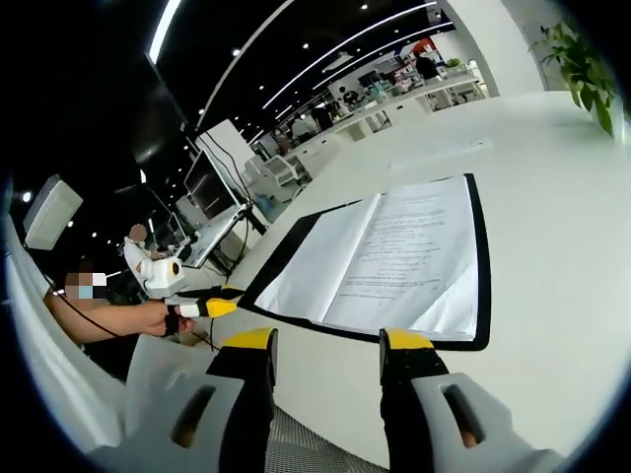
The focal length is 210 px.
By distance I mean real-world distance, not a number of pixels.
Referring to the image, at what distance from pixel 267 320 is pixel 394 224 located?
273mm

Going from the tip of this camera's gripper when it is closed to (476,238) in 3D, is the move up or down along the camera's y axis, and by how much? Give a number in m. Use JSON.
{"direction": "up", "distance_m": 0.064}

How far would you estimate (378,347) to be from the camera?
0.197 metres

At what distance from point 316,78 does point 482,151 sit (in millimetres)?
5908

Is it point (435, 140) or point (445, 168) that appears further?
point (435, 140)

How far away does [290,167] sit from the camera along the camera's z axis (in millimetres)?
3145

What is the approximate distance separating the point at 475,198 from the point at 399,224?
5.39 inches

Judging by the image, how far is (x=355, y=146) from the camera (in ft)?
3.332

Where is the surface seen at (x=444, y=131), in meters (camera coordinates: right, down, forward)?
(0.393, -0.358, 0.529)

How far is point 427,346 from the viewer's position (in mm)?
84

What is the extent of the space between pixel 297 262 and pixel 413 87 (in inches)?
185.29

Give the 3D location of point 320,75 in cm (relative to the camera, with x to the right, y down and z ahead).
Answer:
(-8.4, -453.9, 438.2)

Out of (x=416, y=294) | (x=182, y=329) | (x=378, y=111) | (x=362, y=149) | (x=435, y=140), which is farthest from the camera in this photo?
(x=378, y=111)

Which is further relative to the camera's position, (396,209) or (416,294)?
(396,209)

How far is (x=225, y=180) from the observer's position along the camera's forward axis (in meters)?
0.587

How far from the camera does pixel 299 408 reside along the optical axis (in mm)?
180

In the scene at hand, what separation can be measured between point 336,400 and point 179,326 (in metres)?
0.306

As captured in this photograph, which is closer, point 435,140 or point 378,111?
point 435,140

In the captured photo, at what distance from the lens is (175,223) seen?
4.193ft

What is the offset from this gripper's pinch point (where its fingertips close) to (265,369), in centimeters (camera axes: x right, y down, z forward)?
(-2.7, -1.2, -5.8)

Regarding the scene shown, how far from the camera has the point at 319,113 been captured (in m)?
4.221

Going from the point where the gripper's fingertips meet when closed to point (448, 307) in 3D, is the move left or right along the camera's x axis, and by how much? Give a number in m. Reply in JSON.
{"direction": "right", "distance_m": 0.116}

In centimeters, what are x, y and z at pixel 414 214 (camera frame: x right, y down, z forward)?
(14.6, -4.3, 31.2)

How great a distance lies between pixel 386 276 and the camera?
0.826ft

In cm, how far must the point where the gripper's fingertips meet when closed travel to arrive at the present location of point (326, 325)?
14.7

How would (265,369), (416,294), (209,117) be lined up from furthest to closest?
(209,117) > (416,294) > (265,369)

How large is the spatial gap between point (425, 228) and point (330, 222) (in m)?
0.250
